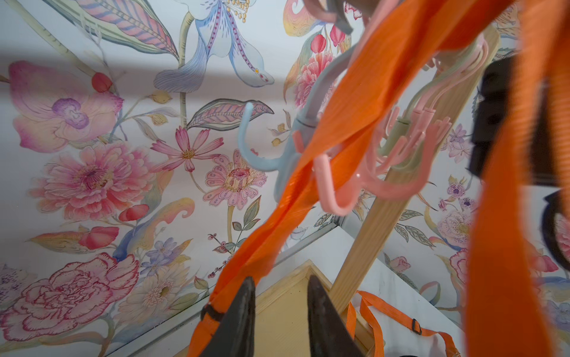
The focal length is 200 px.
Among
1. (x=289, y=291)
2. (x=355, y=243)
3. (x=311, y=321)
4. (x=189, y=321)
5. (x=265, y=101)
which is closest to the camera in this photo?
(x=311, y=321)

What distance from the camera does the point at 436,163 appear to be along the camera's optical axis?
1.894 ft

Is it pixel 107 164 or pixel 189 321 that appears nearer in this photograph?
pixel 107 164

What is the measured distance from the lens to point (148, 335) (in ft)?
1.369

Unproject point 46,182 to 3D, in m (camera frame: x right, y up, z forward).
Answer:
(-0.264, -0.008, 0.223)

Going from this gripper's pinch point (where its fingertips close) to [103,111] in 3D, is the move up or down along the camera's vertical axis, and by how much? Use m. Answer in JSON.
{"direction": "up", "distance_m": 0.117}

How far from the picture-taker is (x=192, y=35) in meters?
0.249

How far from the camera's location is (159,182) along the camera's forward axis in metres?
0.308

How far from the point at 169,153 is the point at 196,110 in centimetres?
7.3

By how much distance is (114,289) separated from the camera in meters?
0.338

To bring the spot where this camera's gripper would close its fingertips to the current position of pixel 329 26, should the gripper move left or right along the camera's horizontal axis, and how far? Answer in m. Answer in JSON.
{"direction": "right", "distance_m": 0.092}

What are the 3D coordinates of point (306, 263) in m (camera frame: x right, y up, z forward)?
(0.068, -0.236, 0.567)

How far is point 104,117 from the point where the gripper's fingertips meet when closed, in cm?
27.0

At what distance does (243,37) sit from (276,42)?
61 mm

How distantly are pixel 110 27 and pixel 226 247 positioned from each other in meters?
0.424

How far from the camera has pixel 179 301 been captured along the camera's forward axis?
45.2 cm

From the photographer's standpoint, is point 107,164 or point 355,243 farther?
point 355,243

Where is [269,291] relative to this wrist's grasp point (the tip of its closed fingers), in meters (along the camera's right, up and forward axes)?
(-0.031, -0.216, 0.392)

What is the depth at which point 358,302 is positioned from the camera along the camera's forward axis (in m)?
0.554

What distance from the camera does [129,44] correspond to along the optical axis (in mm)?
215

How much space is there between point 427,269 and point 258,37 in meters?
0.775

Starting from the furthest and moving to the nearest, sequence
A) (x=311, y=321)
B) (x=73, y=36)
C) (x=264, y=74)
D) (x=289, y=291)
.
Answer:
(x=289, y=291) > (x=264, y=74) > (x=73, y=36) > (x=311, y=321)

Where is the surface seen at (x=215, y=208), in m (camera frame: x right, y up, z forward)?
(-0.138, -0.066, 0.412)

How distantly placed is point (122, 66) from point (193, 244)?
31.4cm

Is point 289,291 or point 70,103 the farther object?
point 289,291

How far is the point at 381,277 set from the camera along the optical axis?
640 mm

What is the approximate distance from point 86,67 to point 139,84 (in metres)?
0.046
